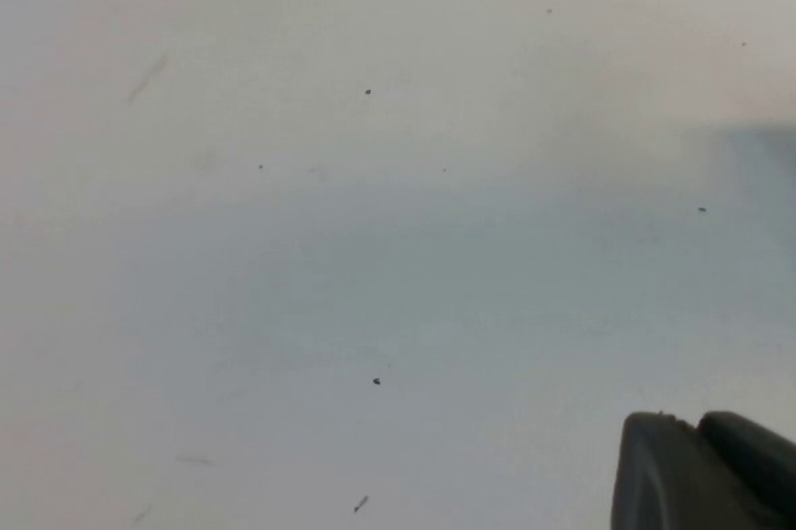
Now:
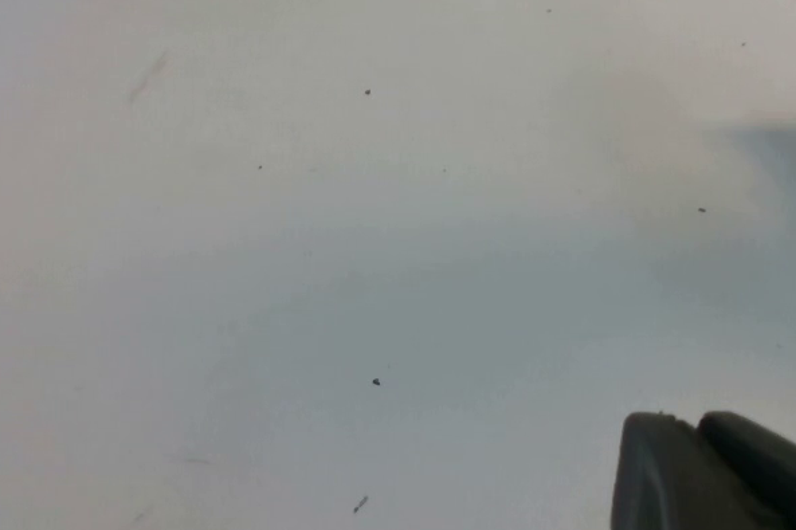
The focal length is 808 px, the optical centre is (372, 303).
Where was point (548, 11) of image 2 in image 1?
[548, 10]
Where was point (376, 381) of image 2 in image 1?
[376, 381]
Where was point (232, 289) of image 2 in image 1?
[232, 288]
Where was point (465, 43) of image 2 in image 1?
[465, 42]
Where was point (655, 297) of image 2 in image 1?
[655, 297]
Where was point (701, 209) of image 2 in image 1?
[701, 209]
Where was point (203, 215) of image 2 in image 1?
[203, 214]
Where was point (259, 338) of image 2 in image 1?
[259, 338]
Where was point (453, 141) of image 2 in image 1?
[453, 141]
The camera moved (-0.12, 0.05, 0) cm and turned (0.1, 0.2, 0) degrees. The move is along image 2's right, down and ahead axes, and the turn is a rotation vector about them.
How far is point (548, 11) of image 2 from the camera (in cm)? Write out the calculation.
In image 1: (548, 10)
Lens distortion: small
Without the rotation = (548, 10) rotated by (-0.1, -0.2, 0) degrees = (545, 12)
Shift in x = 545 - 548 = -3 px, too small to triangulate
Estimated depth: about 48.0 cm
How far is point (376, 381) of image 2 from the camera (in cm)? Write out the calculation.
In image 1: (376, 381)
Lens distortion: small
Without the rotation = (376, 381) rotated by (-0.1, -0.2, 0) degrees = (373, 382)
Shift in x = 373 - 376 = -3 px, too small to triangulate
Estimated depth: about 31.6 cm
